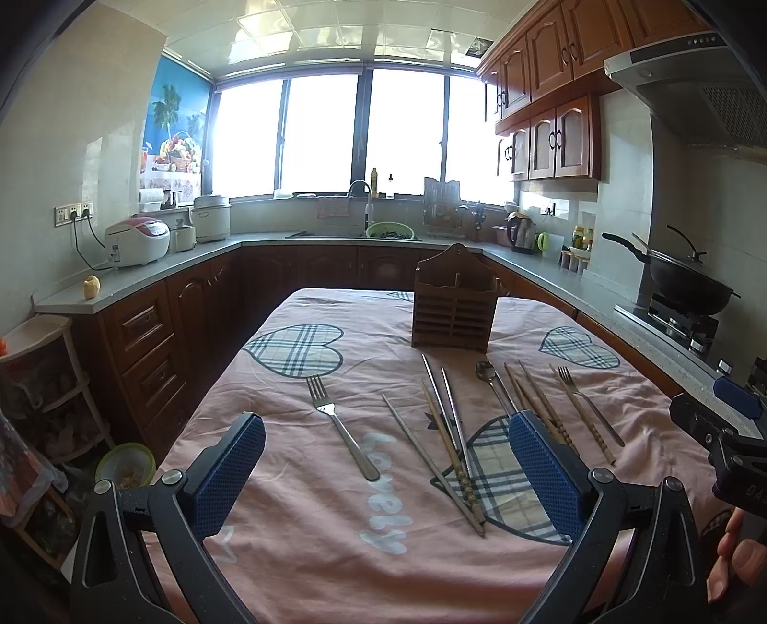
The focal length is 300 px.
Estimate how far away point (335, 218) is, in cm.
201.2
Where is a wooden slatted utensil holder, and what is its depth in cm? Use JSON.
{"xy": [456, 291], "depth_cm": 50.1}
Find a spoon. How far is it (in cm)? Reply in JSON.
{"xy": [485, 371], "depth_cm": 45.7}
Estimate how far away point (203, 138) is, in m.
1.635
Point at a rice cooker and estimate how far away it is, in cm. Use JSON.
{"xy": [137, 250], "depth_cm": 85.1}
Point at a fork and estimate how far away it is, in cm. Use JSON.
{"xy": [320, 399], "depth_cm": 38.2}
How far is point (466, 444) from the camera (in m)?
0.320
